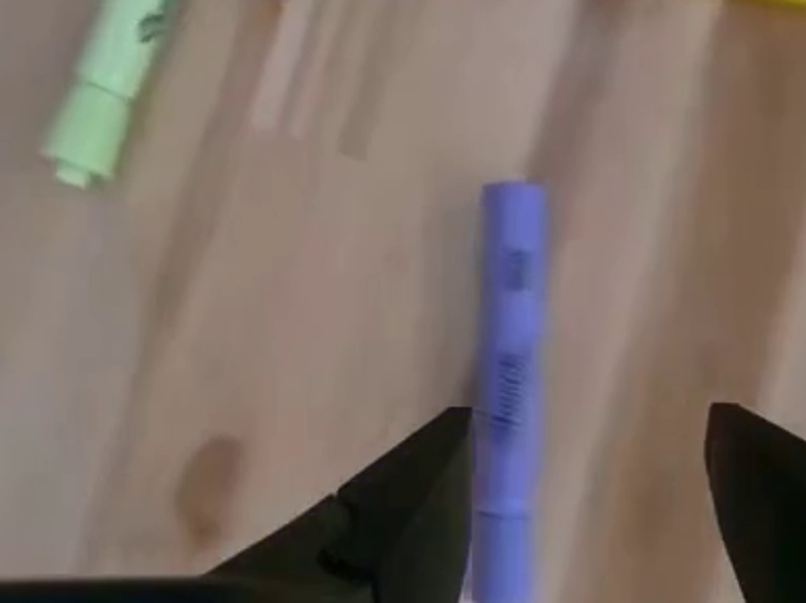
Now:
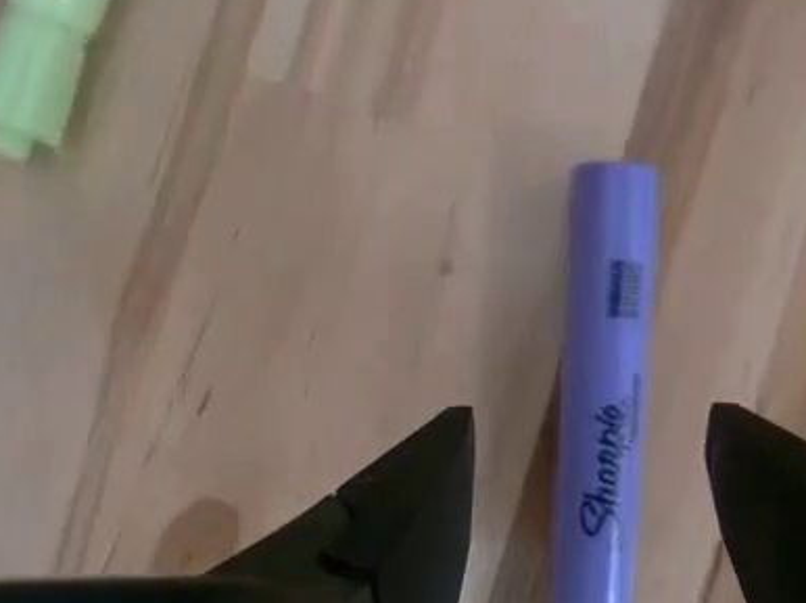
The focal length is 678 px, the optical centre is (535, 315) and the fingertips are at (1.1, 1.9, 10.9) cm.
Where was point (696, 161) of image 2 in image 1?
[576, 182]
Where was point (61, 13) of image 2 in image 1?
[113, 84]
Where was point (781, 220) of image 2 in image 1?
[639, 225]
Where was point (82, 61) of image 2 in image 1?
[128, 116]
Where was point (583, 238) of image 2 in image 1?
[490, 241]
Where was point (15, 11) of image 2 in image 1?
[81, 83]
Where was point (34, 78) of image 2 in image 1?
[93, 130]
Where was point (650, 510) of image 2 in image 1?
[549, 432]
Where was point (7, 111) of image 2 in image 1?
[74, 154]
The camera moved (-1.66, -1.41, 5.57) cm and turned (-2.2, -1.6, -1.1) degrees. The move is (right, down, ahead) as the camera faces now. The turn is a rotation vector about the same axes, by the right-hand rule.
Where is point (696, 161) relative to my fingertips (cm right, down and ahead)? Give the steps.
Match in image 1: (576, 182)
Lens distortion: small
Without the rotation = (576, 182) rotated by (2.2, 1.6, 1.1) degrees = (598, 155)
Shift in x = 598 - 696 = -98 px
Pixels from centre = 598 - 535 = 63 px
Depth = (focal length * move right - pixels from centre * move ahead) / shift = (678 * (-1.66) - 63 * 5.57) / (-98) = (-1125.48 - 350.91) / (-98) = -1476.39 / (-98) = 15.1 cm
Right of the camera = (x - centre x) * depth / focal length = (696 - 535) * 15.1 / 678 = 3.6 cm
Down from the camera = (y - centre y) * depth / focal length = (161 - 315) * 15.1 / 678 = -3.4 cm
From the fingertips = (right, down, depth) - fingertips = (3.6, -3.4, 15.1) - (1.1, 1.9, 10.9) = (2.5, -5.3, 4.2) cm
If I closed now, would that point be between the fingertips? no
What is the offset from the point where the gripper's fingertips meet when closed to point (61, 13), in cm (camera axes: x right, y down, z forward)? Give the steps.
Match in image 1: (113, 84)
Lens distortion: small
Without the rotation = (113, 84) rotated by (2.2, 1.6, 1.1) degrees = (138, 51)
Shift in x = 138 - 61 = 77 px
Pixels from centre = 138 - 535 = -397 px
Depth = (focal length * move right - pixels from centre * move ahead) / shift = (678 * (-1.66) - (-397) * 5.57) / 77 = (-1125.48 - (-2211.29)) / 77 = 1085.81 / 77 = 14.1 cm
Right of the camera = (x - centre x) * depth / focal length = (61 - 535) * 14.1 / 678 = -9.9 cm
Down from the camera = (y - centre y) * depth / focal length = (13 - 315) * 14.1 / 678 = -6.3 cm
From the fingertips = (right, down, depth) - fingertips = (-9.9, -6.3, 14.1) - (1.1, 1.9, 10.9) = (-11.0, -8.2, 3.2) cm
If I closed now, would that point be between the fingertips? no
